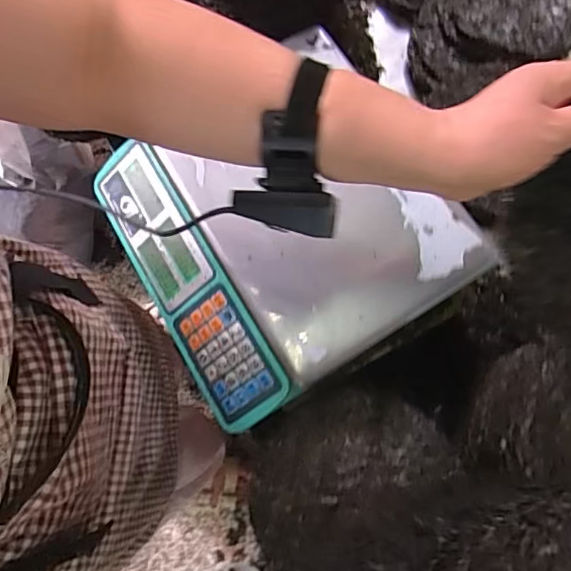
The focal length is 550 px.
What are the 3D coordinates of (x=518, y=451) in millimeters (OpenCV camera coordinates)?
(186, 130, 452)

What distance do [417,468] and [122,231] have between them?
39.4 centimetres

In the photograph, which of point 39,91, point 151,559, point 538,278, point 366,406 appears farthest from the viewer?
point 151,559

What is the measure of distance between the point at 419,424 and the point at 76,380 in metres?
0.332

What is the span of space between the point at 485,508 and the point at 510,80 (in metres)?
0.287

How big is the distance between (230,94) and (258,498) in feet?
1.307

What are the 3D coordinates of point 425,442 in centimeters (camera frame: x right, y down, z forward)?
(13.8, 15.2, 56.0)

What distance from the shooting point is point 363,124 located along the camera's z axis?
0.318 metres

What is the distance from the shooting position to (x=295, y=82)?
0.316 metres

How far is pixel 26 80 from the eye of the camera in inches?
11.28

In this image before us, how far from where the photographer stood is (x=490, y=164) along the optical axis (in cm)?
32.0

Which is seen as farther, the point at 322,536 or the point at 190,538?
the point at 190,538

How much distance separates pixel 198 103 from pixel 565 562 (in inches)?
13.36

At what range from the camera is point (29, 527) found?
39.1 centimetres

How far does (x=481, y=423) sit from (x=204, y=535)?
2.893 ft

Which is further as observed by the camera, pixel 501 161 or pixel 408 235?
pixel 408 235

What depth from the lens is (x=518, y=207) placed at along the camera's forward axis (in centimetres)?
37.8

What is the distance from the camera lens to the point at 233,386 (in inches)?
21.75

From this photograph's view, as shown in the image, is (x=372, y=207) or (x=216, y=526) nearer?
(x=372, y=207)

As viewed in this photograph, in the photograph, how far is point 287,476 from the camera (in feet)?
1.824

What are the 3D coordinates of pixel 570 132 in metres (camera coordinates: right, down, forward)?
(0.170, -0.092, 0.318)

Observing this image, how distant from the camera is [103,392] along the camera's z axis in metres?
0.491

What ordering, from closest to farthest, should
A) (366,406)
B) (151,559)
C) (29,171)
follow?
(366,406), (29,171), (151,559)
